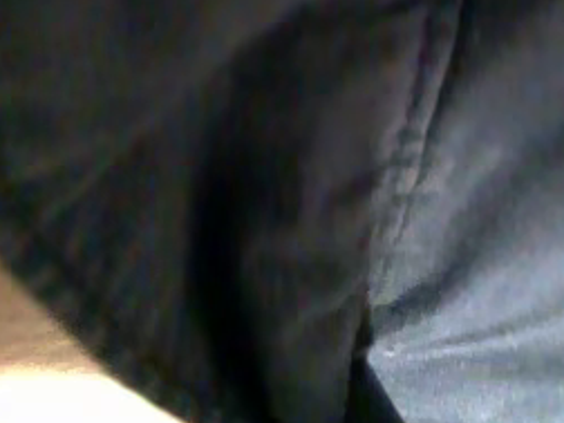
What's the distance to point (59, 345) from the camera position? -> 8.1 cm
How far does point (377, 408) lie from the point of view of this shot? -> 8.1 cm
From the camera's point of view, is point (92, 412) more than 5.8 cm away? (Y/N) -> Y
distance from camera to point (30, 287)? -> 7.7 cm
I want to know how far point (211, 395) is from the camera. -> 8.8 cm
